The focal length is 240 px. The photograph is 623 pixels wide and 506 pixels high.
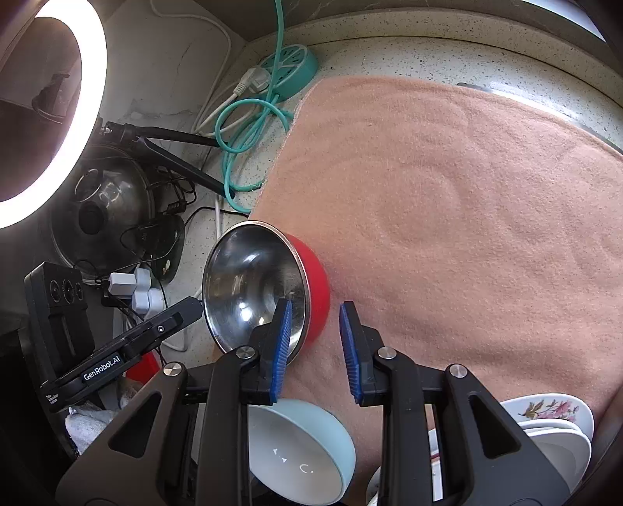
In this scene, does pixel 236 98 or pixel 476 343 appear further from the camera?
pixel 236 98

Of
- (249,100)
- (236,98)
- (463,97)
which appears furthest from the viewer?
(236,98)

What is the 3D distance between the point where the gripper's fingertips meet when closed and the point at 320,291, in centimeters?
2.7

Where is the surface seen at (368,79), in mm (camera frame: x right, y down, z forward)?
(58, -171, 200)

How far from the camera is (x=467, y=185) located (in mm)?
145

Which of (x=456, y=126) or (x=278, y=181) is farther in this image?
(x=278, y=181)

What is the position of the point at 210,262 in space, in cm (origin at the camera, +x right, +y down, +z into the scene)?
(-8.6, 1.4, 18.7)

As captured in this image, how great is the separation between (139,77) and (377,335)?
1.474 ft

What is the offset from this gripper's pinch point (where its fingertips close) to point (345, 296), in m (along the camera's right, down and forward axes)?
(0.024, 0.003, 0.053)

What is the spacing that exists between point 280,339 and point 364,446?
0.518ft

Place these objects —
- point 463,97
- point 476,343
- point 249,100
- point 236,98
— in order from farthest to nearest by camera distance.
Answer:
point 236,98 → point 249,100 → point 463,97 → point 476,343

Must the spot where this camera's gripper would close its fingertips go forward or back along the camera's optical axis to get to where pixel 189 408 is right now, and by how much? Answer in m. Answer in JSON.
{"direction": "back", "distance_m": 0.070}

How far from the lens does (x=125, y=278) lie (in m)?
0.336

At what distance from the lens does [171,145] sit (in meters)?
0.300

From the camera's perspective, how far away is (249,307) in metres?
0.200

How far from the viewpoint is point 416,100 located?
0.174 metres

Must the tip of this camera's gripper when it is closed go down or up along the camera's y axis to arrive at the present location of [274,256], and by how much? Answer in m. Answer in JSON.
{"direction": "up", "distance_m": 0.028}

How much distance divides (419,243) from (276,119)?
26.8 cm

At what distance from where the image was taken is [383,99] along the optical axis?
0.622 feet

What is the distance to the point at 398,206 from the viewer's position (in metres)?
0.170

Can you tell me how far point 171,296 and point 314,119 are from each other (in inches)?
14.89

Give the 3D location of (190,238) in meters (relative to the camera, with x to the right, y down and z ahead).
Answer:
(-0.208, -0.013, 0.370)

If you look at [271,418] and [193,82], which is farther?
[193,82]

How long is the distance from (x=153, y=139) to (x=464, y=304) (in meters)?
0.388

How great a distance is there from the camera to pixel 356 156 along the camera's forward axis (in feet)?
0.639

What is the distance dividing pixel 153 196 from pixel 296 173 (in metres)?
0.399

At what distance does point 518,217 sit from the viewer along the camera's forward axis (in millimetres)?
121
